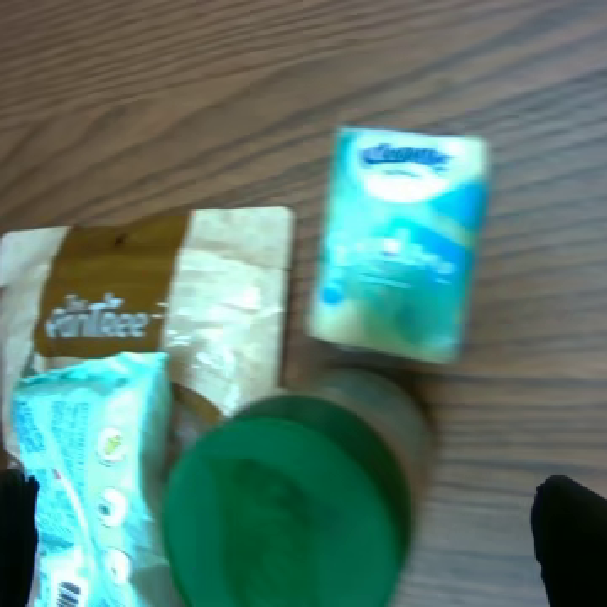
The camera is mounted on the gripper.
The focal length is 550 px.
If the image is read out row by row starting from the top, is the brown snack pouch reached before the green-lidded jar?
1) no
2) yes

2

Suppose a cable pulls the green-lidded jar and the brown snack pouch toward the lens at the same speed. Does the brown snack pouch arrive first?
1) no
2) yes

1

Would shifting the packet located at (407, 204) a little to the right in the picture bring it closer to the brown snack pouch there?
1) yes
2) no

2

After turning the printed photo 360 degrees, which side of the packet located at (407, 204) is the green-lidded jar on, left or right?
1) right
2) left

2

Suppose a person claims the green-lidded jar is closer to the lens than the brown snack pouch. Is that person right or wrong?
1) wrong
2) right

2

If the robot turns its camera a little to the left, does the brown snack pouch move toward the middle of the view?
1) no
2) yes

2

